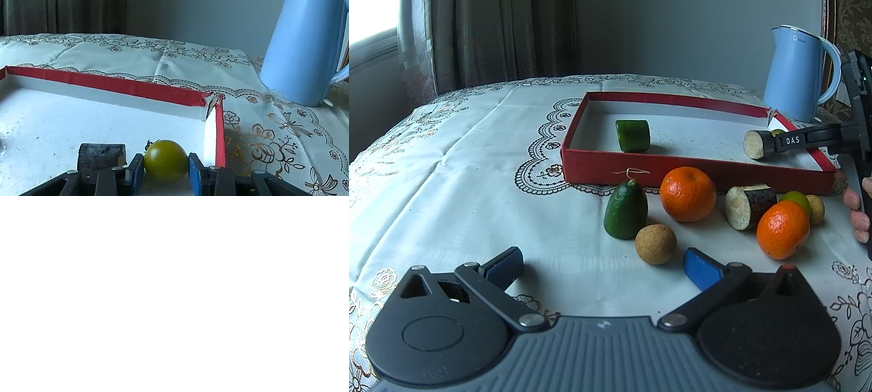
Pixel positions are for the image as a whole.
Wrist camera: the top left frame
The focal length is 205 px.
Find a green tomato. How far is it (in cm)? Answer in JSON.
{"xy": [166, 159], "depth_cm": 12.9}
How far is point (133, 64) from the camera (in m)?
0.365
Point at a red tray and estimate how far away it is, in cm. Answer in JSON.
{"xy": [112, 86], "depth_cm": 23.6}
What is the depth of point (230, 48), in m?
1.021
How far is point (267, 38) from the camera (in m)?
0.915
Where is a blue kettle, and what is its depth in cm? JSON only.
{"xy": [308, 43], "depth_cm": 27.5}
